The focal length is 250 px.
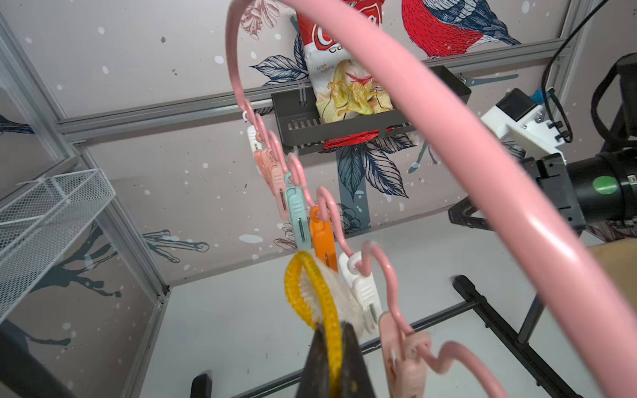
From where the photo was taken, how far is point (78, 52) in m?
0.465

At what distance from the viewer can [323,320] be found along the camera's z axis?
0.279 feet

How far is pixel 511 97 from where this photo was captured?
263 mm

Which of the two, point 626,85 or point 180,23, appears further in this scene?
point 180,23

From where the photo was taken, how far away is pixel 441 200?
84.2 centimetres

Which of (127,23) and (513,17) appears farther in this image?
(513,17)

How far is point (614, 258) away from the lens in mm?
556

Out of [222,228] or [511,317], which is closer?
[511,317]

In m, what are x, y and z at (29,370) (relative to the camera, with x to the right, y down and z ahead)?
(-0.206, 0.115, 0.194)

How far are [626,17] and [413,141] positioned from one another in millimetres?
516

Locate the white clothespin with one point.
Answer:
(365,288)

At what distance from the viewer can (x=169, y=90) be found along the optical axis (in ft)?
1.729

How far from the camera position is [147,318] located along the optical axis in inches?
26.82

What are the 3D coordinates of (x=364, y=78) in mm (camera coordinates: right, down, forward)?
(86, -210, 462)

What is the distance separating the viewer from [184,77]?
0.525m

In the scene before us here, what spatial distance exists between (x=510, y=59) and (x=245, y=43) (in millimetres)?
641

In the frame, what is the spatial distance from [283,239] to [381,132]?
429 millimetres

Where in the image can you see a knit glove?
(322, 291)

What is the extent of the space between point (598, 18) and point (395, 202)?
25.68 inches
